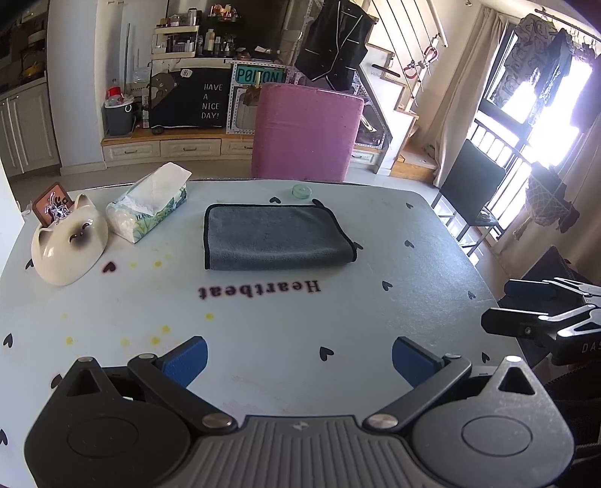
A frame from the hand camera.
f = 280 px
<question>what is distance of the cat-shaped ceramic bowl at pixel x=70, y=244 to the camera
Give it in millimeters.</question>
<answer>356</answer>
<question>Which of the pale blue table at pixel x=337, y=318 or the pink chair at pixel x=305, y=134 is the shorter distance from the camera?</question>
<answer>pale blue table</answer>
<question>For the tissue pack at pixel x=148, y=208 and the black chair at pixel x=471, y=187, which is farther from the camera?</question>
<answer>black chair</answer>
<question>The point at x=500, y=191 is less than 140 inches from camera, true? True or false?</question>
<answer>true</answer>
